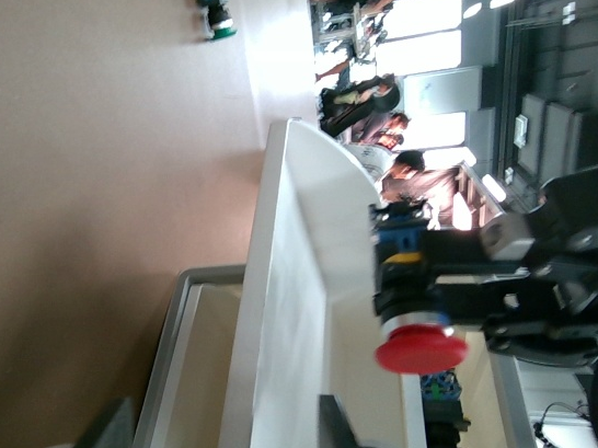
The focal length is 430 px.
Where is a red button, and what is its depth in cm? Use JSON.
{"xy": [416, 349], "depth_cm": 17.5}
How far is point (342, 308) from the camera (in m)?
0.385
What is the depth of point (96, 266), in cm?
31.1
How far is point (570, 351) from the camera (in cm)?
19.7
